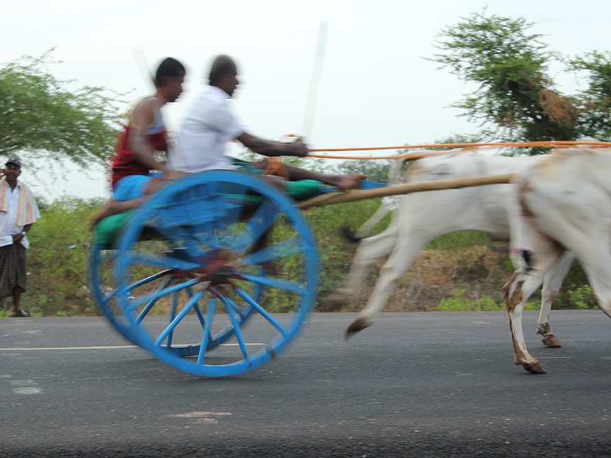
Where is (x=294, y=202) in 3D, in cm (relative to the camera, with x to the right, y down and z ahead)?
(-7, -18, 550)

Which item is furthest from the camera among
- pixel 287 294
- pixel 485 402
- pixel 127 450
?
pixel 287 294

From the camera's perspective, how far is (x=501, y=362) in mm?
6171

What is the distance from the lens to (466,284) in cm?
1331

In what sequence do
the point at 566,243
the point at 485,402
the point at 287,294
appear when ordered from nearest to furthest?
the point at 485,402
the point at 566,243
the point at 287,294

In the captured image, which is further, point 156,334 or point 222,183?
point 156,334

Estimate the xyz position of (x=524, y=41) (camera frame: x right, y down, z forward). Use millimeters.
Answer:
(3732, -3200, 14078)

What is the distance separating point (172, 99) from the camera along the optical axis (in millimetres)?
5570

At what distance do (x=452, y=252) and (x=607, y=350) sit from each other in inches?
279

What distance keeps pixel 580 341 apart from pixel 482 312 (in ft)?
9.12

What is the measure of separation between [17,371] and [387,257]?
827 centimetres

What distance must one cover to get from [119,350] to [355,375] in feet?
6.85

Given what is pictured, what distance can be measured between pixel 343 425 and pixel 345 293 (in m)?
2.64

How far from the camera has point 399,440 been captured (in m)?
3.98

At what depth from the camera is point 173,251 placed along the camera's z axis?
5.15 meters

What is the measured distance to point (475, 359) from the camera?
6272mm

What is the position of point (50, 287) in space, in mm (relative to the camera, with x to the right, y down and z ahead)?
(-3915, 896, 12678)

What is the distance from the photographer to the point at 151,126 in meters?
5.31

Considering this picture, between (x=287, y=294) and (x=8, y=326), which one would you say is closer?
(x=8, y=326)

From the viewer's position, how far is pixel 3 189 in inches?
414

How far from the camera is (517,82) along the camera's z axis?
13.7 metres

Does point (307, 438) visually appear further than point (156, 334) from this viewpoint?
No

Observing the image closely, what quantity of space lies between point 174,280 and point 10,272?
5571 mm
